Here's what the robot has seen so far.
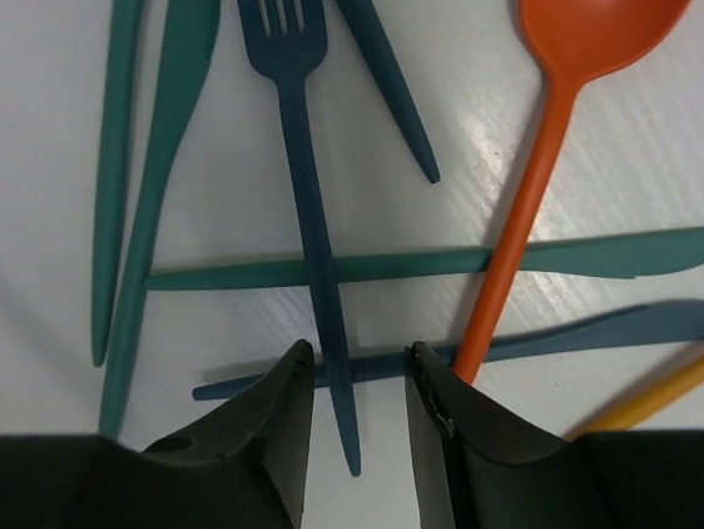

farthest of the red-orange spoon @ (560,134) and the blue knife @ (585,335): blue knife
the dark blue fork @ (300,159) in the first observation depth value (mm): 147
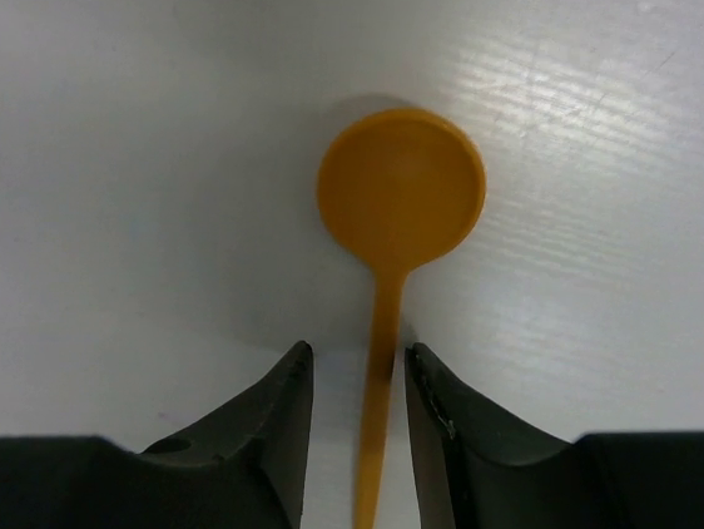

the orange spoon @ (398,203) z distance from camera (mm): 126
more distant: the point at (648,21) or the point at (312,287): point at (312,287)
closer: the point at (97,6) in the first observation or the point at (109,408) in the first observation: point at (97,6) in the first observation
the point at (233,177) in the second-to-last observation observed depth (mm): 153
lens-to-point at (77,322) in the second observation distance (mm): 153
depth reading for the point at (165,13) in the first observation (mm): 139
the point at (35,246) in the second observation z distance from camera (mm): 144
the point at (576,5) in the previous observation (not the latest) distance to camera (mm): 125
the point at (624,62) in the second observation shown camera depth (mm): 114
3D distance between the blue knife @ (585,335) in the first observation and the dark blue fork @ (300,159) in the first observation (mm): 108
